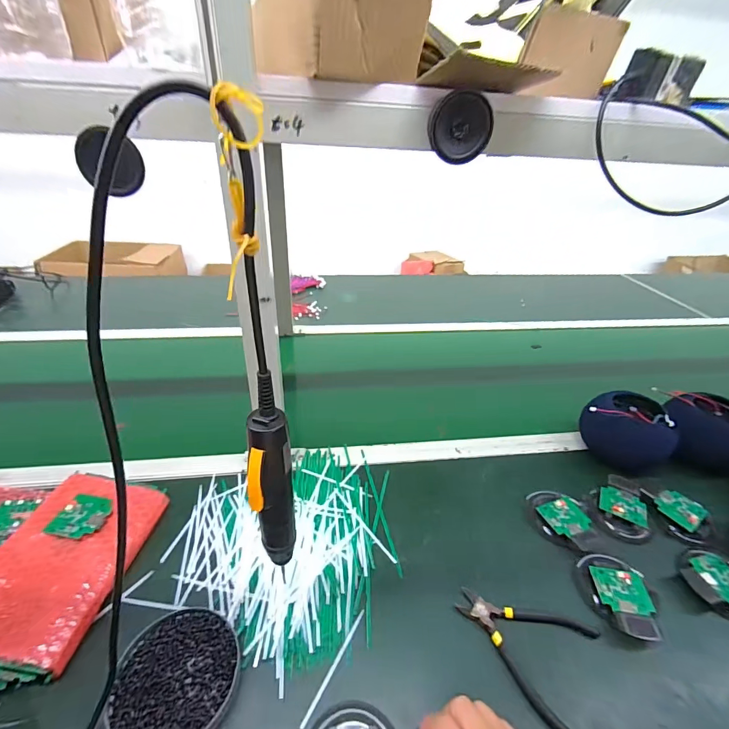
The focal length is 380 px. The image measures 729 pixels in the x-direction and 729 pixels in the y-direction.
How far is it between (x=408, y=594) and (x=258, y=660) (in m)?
0.17

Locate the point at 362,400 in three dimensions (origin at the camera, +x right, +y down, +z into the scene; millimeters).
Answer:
(-6, 106, 1113)

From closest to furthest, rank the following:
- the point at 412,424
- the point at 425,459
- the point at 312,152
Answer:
1. the point at 425,459
2. the point at 412,424
3. the point at 312,152

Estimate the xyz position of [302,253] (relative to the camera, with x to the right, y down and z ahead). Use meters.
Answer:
(-0.432, -0.768, 2.621)

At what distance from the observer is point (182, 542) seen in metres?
0.49

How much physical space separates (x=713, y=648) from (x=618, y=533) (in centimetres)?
14.1

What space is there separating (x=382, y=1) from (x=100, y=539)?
0.64m

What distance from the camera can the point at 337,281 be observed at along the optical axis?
4.243ft

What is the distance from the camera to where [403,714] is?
361 mm

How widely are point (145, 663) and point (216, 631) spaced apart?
6.5 centimetres

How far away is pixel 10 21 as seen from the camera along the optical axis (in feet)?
1.14

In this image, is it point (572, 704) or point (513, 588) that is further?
point (513, 588)

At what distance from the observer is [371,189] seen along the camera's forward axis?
8.536ft

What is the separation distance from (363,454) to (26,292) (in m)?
1.09

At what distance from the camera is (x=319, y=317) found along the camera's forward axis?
3.455ft

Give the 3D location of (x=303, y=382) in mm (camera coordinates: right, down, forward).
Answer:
(-172, 51, 1064)

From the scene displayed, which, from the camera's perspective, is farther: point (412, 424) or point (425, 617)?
point (412, 424)

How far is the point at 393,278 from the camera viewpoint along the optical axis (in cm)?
133.1

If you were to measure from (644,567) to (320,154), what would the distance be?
2.60 m

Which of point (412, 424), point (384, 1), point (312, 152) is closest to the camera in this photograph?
point (384, 1)

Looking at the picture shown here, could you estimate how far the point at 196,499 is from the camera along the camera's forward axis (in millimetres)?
542

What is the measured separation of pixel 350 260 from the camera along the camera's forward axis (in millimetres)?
2743

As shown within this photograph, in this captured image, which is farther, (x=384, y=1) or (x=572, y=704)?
(x=572, y=704)
